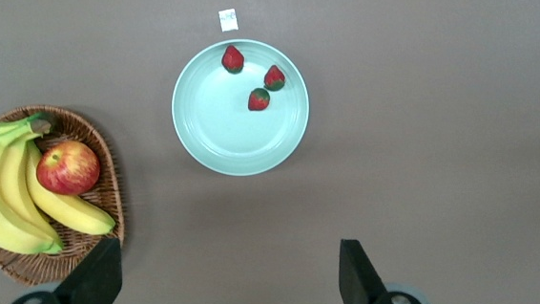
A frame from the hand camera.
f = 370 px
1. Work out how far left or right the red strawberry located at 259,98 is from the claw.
1.6 cm to the right.
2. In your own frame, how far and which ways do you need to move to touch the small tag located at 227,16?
3.1 cm to the left, 16.1 cm up, 39.6 cm forward.
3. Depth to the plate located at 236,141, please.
Around 55.7 cm.
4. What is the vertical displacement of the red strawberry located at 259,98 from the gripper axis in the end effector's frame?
4.2 cm up.
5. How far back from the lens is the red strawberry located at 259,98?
Around 52.7 cm.
